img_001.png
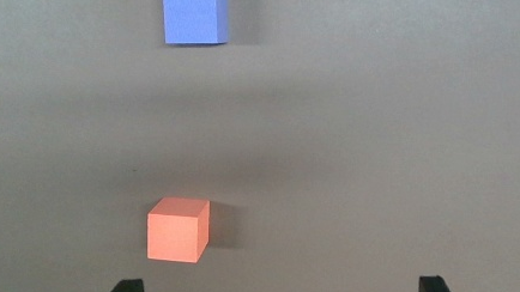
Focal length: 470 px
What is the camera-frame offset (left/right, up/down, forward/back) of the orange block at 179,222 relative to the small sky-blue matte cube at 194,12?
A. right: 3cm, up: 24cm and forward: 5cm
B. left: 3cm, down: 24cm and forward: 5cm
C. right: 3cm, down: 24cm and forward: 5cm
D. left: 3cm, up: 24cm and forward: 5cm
B.
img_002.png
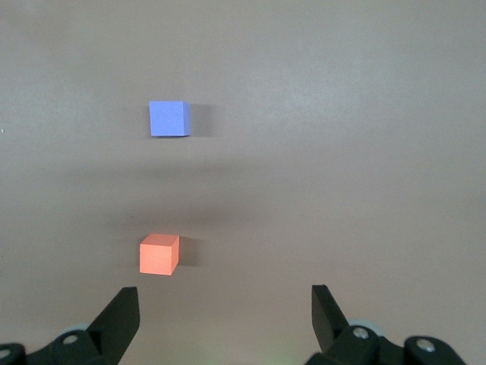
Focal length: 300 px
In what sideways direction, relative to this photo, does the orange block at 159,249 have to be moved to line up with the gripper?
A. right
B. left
A.
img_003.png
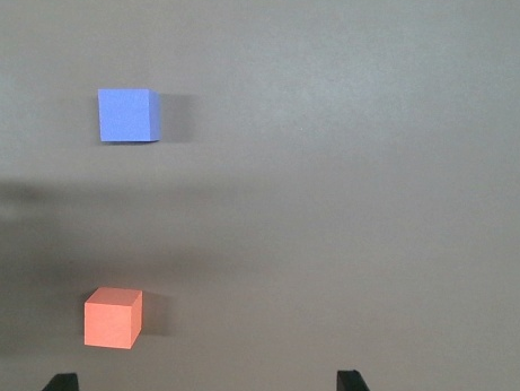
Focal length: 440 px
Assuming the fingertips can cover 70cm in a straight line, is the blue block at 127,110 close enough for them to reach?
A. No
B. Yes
B.
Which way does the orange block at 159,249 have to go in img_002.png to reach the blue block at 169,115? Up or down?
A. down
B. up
B.
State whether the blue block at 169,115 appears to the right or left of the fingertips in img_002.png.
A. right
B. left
B.
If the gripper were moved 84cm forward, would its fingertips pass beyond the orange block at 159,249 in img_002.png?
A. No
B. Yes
B.
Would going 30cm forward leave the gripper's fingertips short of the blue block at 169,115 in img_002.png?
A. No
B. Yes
B.
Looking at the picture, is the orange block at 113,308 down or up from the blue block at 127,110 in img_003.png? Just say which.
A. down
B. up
A.
